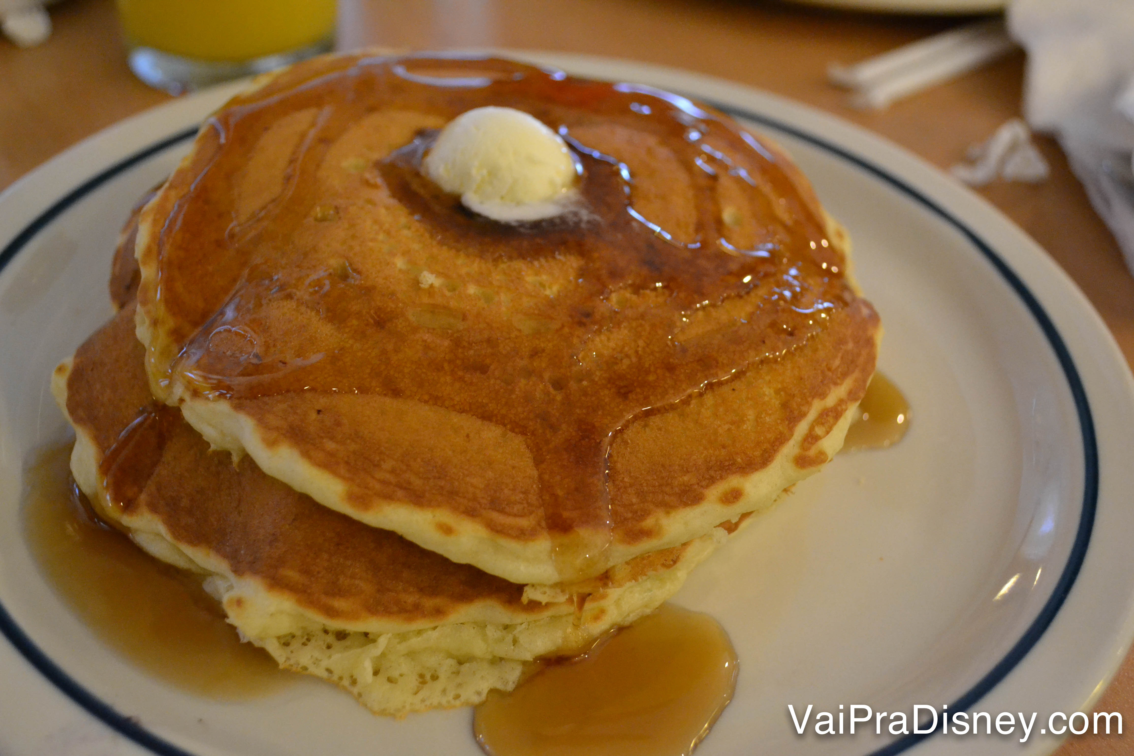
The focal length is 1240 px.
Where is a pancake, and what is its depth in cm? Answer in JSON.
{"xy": [504, 315], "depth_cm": 22.3}
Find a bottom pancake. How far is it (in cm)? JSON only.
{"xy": [324, 554], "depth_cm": 21.0}
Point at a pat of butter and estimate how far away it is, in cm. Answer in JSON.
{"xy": [504, 165], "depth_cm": 24.1}
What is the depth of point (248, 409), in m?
0.208
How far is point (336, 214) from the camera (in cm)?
23.3
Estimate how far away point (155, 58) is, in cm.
33.9
